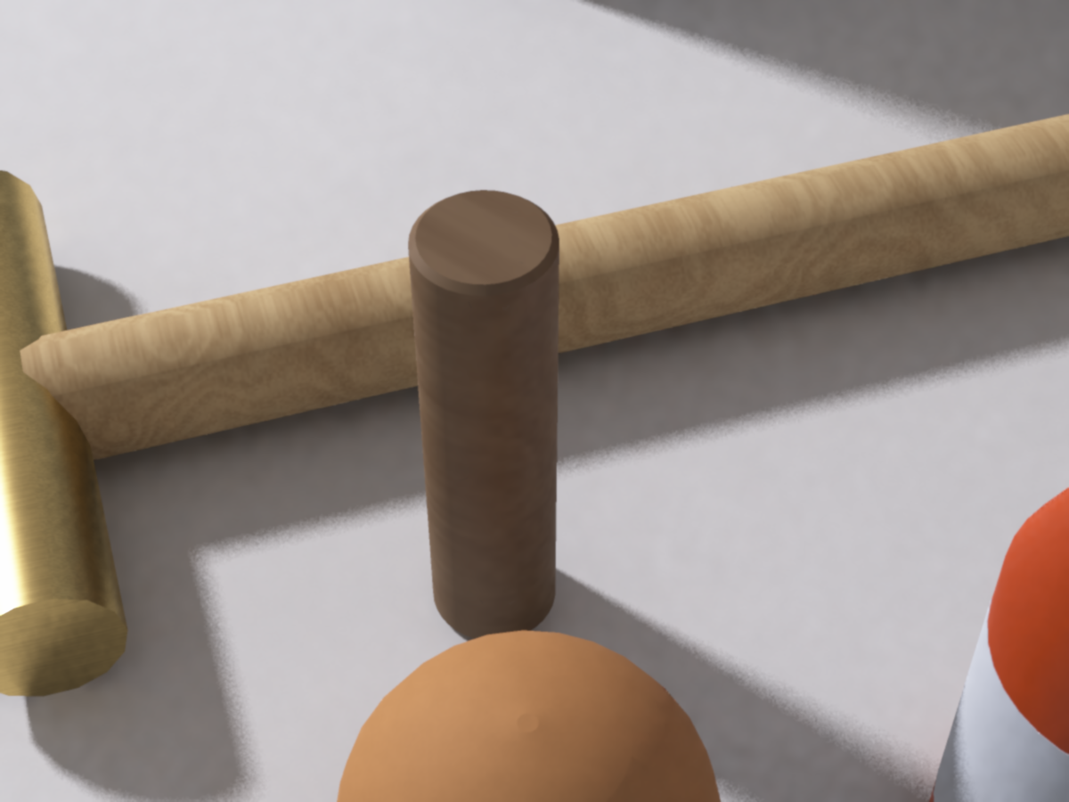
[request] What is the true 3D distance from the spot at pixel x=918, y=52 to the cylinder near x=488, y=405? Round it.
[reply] 20 cm.
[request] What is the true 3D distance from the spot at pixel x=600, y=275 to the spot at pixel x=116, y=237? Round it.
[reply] 11 cm.
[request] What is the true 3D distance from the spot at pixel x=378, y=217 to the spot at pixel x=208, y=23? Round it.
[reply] 8 cm.
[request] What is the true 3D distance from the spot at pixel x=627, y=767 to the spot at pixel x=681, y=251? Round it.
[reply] 13 cm.
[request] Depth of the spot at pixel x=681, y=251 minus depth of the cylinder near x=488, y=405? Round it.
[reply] 8 cm.
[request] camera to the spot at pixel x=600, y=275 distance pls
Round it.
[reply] 36 cm.
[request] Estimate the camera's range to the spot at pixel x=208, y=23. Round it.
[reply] 45 cm.
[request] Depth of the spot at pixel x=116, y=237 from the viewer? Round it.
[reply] 40 cm.
